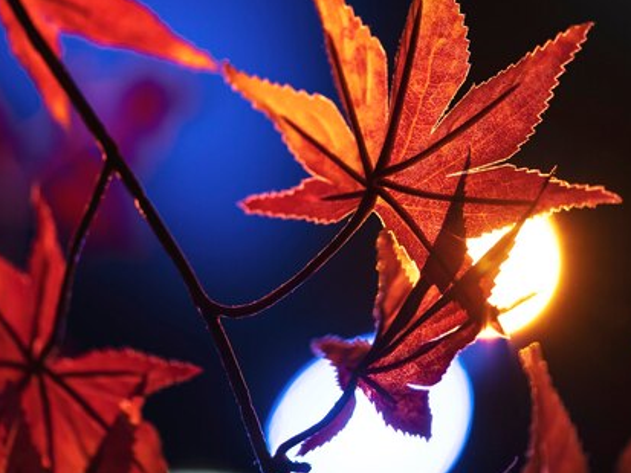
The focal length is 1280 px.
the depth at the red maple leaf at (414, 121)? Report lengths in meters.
0.212 m
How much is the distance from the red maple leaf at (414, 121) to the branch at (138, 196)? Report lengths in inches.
1.9 in
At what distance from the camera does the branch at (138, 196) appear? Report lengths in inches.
8.1 in
